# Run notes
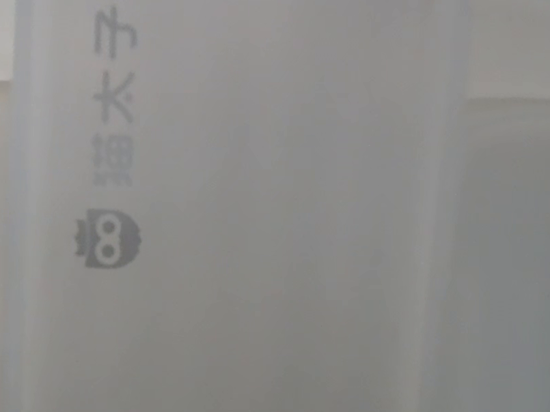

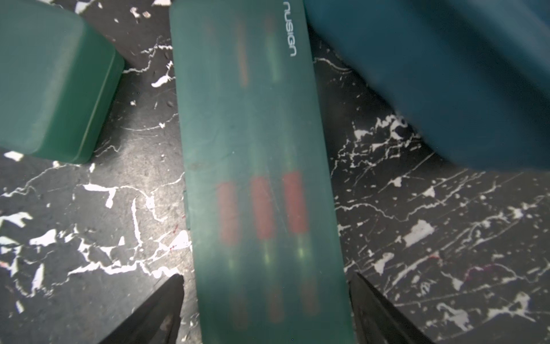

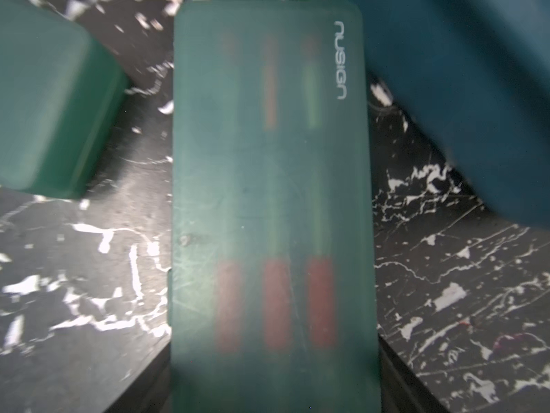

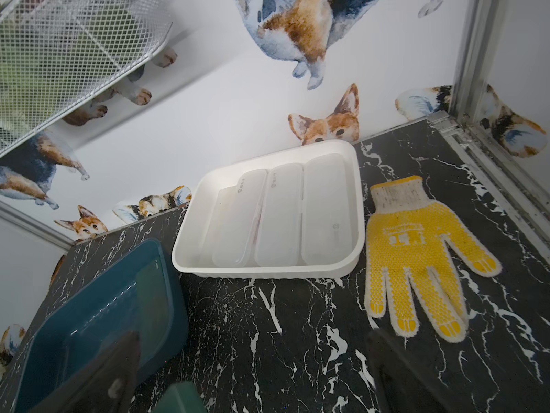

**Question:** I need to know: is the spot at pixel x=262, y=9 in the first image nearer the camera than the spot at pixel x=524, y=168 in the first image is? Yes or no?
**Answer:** yes

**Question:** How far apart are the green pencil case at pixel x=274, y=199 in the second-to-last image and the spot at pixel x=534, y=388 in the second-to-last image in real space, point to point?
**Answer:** 0.186 m

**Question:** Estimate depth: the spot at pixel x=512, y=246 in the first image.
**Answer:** 0.111 m

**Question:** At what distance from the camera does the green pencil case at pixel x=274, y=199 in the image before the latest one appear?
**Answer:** 0.079 m

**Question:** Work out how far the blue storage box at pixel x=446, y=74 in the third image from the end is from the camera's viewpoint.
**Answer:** 0.076 m

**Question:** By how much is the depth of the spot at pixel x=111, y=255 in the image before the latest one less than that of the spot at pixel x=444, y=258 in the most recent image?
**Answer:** 0.220 m

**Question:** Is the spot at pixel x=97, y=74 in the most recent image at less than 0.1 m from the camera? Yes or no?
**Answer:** no

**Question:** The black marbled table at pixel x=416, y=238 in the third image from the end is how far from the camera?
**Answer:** 0.118 m

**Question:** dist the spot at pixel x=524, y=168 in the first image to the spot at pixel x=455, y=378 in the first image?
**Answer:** 0.047 m

